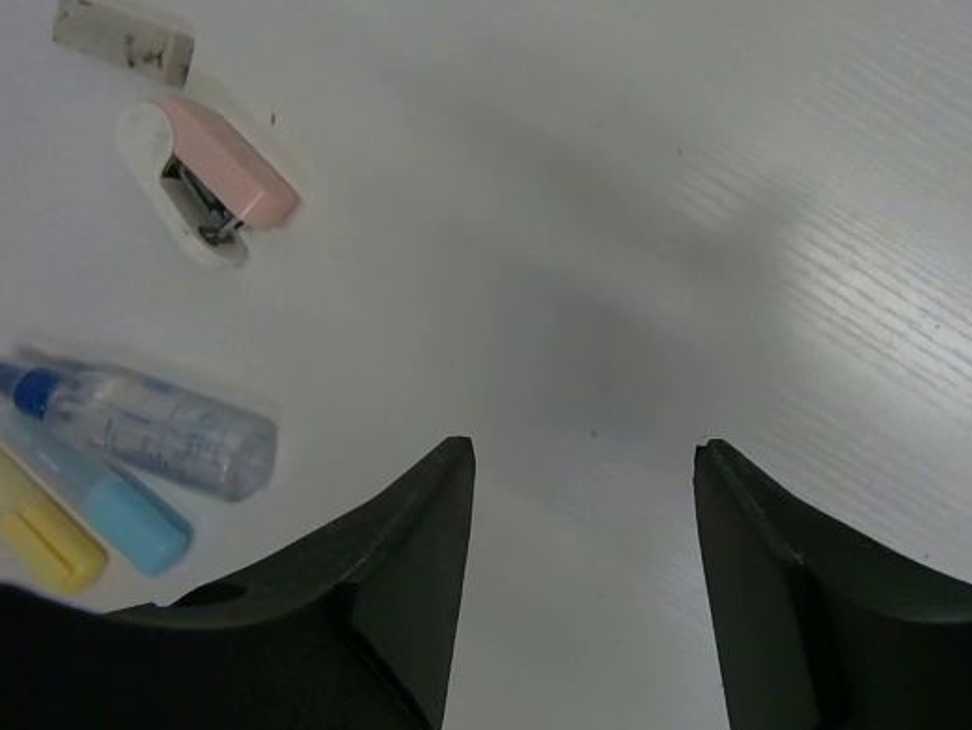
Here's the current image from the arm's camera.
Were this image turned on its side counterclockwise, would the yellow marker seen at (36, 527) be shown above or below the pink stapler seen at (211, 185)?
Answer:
Below.
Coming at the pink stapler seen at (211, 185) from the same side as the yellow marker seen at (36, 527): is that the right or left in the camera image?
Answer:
Left.
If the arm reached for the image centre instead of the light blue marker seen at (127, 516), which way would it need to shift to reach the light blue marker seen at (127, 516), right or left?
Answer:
Left.
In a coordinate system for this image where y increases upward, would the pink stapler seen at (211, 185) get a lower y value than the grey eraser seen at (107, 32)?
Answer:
Yes.
